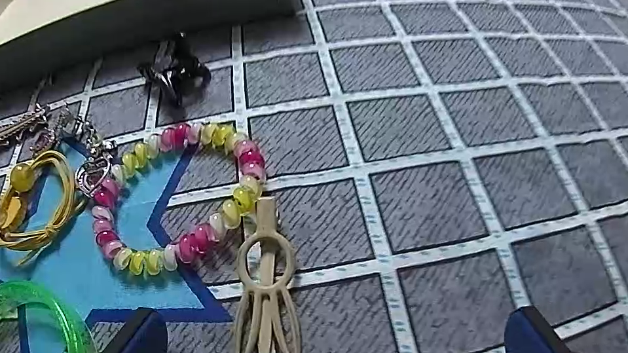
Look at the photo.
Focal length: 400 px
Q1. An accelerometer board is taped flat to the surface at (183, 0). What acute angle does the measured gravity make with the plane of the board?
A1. about 0 degrees

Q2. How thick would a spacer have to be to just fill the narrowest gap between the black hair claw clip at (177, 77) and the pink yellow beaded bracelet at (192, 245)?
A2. about 12 mm

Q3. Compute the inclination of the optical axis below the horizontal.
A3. about 55 degrees

